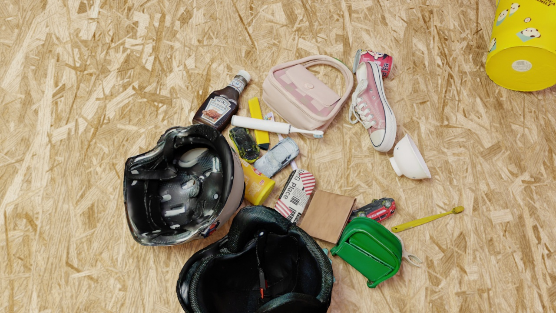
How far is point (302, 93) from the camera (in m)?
0.970
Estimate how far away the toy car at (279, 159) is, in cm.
93.1
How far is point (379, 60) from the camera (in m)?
1.035
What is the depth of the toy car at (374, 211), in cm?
90.2
